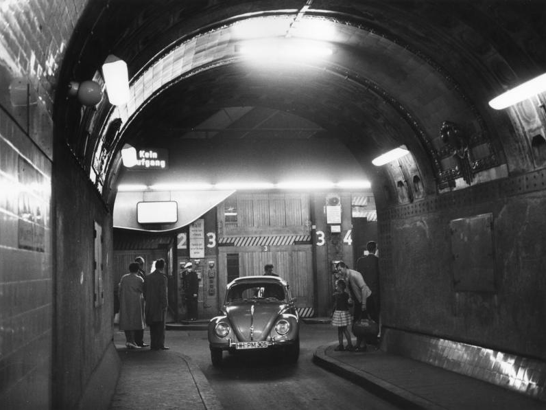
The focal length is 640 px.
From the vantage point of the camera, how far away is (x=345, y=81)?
11.1m

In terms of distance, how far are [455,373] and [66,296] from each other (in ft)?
20.6

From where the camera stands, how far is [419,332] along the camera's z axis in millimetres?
11273

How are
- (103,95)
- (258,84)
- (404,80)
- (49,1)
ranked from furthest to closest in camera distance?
(258,84), (404,80), (103,95), (49,1)

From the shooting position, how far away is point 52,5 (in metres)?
4.33

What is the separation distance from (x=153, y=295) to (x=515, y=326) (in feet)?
27.5

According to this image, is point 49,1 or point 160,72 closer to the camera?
point 49,1

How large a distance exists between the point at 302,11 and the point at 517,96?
3041 millimetres

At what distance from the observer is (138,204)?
2044 centimetres

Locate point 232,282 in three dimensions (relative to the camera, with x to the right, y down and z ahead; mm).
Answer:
(-861, 1662, 13742)

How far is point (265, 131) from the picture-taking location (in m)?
23.5

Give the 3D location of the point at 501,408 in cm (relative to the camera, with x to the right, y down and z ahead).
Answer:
(256, 228, 718)

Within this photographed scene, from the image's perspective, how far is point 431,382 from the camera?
901 centimetres

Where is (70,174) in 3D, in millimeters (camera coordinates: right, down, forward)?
(-1983, -303, 6289)

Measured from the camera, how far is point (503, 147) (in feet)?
28.2

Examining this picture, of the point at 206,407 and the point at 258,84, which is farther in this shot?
the point at 258,84

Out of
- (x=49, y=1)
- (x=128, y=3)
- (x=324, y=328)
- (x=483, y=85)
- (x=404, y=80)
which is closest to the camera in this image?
(x=49, y=1)

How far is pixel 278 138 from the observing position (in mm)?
20234

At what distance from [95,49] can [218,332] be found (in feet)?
23.8

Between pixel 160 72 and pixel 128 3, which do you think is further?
pixel 160 72

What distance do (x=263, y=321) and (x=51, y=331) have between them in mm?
7274

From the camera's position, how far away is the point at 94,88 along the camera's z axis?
5.60 m

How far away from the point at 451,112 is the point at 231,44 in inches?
137
